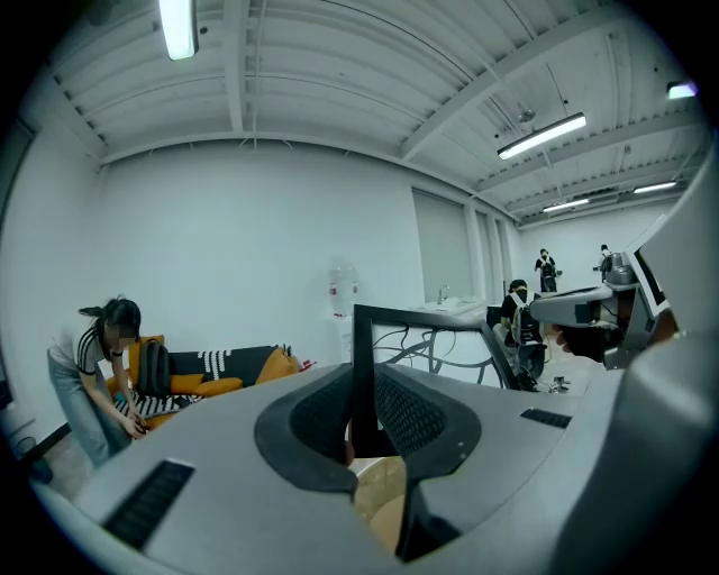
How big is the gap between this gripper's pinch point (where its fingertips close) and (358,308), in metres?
0.04

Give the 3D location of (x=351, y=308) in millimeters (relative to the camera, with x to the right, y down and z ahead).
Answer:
(-79, 227, 1527)

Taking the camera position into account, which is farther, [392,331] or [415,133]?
[415,133]

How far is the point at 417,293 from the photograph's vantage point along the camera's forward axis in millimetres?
2150

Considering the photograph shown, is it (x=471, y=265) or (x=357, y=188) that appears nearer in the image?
(x=357, y=188)

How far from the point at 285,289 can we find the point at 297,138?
155.8 centimetres

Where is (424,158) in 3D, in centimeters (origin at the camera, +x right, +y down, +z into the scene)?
(94.2, -182.8, 206.6)

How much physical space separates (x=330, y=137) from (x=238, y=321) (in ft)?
6.78

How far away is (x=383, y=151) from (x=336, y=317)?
6.651 feet

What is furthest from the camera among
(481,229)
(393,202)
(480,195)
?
(481,229)

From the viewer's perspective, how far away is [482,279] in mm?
2953

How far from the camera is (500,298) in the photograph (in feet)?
11.38

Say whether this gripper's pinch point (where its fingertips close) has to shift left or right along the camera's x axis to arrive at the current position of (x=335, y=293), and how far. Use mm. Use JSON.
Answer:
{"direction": "left", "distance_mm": 224}

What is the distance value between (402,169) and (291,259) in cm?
203.9

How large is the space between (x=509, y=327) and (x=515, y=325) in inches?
8.36

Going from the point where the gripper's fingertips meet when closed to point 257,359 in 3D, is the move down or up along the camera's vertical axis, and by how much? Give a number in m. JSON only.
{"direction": "down", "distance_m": 0.609}

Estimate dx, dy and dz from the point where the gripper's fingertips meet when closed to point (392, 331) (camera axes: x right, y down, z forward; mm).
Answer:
(19, -14, 24)

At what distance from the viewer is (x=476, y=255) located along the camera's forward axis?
294.6 cm

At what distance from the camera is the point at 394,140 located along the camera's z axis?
175.6 centimetres

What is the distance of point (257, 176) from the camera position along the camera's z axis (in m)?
1.36

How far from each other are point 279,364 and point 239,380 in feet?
1.55

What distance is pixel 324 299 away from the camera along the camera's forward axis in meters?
1.63

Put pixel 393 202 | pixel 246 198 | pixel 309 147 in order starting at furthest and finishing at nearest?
pixel 393 202 > pixel 309 147 > pixel 246 198

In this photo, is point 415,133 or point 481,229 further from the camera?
point 481,229

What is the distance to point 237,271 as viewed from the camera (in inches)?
51.27

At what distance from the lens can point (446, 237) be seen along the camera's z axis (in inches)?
104.67

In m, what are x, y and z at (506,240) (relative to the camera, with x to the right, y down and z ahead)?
(4.044, -1.179, 3.757)
